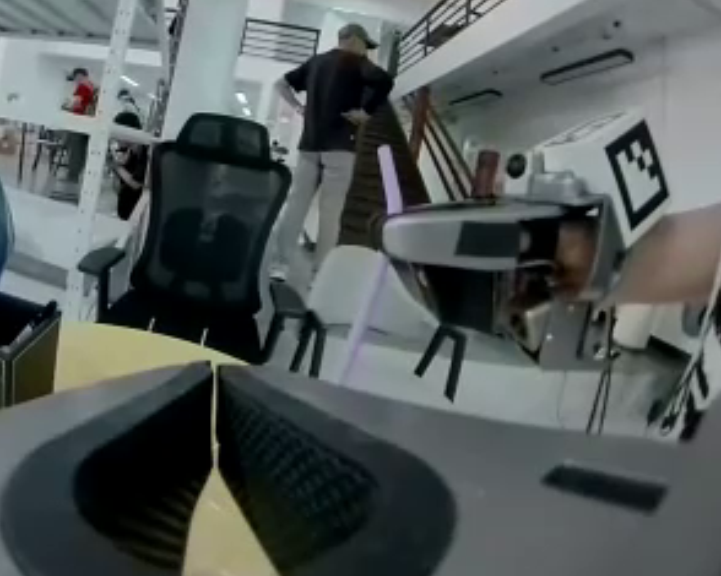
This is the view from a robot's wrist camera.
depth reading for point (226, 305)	1.33 m
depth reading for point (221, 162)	1.21 m
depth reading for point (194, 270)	1.27 m
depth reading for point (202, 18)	1.09 m
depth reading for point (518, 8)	3.02 m
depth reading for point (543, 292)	0.26 m
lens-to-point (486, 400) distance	1.97 m
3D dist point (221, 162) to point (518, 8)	3.48 m
